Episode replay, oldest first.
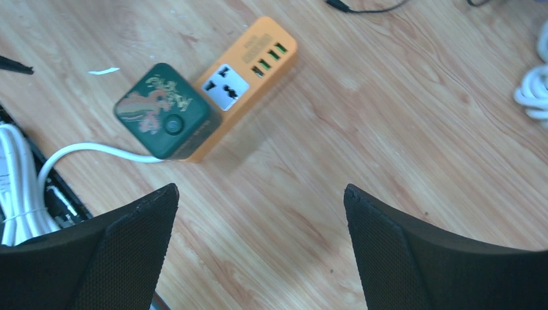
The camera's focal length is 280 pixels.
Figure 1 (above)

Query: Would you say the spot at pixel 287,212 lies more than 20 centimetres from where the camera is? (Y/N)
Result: Y
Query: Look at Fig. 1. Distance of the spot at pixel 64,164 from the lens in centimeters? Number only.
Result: 30.0
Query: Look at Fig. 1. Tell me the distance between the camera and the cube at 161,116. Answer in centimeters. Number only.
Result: 20.3
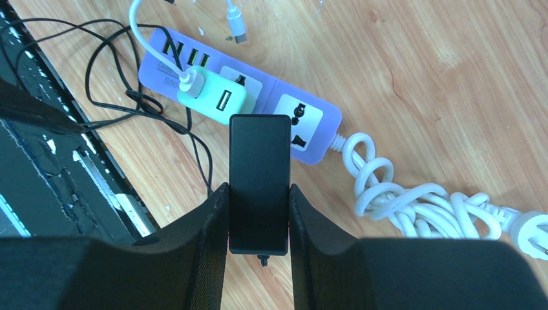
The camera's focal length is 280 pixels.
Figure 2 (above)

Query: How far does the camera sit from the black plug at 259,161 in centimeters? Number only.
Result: 13.3
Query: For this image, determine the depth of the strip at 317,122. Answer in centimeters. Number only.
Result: 20.6
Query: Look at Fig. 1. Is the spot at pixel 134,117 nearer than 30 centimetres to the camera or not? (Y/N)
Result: Y
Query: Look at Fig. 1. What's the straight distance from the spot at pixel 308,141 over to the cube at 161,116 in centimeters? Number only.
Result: 14.6
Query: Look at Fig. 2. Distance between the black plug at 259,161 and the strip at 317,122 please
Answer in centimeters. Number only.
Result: 8.7
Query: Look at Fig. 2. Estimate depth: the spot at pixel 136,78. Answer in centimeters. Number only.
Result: 24.9
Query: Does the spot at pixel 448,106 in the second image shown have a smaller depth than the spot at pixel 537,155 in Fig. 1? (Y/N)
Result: Y
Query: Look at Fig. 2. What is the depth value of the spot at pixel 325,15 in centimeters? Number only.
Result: 22.1
